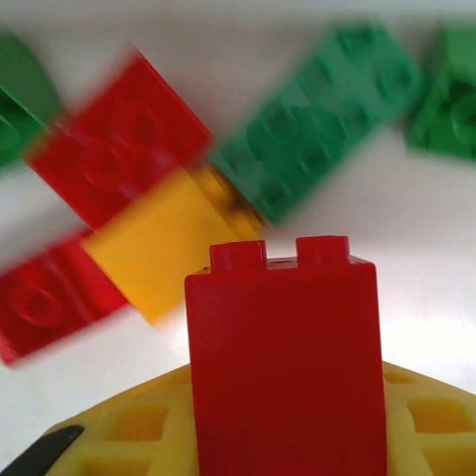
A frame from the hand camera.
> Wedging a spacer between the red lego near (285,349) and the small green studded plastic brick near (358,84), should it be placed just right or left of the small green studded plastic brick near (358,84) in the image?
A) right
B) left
B) left
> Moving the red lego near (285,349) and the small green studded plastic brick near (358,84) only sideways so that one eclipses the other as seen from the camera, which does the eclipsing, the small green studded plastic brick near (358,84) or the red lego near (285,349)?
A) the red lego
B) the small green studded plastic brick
A) the red lego
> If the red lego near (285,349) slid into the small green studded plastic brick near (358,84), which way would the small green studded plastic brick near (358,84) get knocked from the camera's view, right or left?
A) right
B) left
A) right
